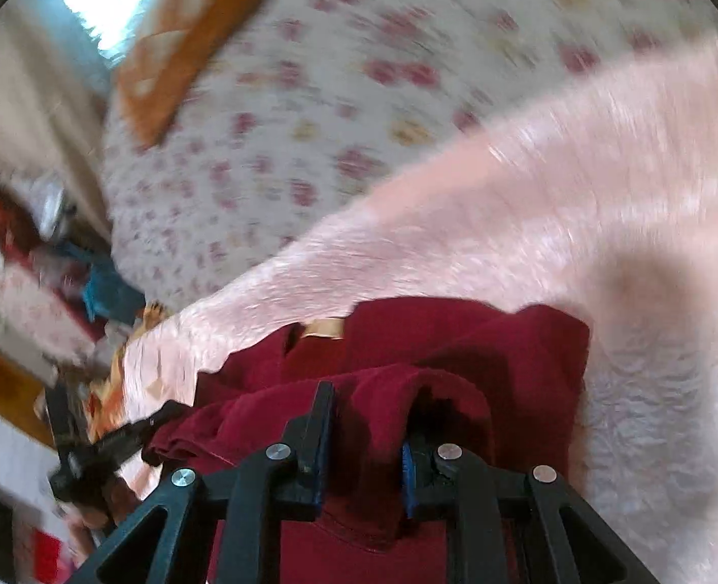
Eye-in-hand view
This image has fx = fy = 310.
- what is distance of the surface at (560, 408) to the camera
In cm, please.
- Approx. 10.7 cm.
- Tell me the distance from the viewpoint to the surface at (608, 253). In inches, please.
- Approx. 5.5 in.
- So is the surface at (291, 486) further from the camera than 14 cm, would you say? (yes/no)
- No.
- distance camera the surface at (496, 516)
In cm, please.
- Approx. 4.9 cm.
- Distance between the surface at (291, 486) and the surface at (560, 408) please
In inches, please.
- Approx. 4.4 in.
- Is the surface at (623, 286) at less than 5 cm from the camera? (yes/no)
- No.
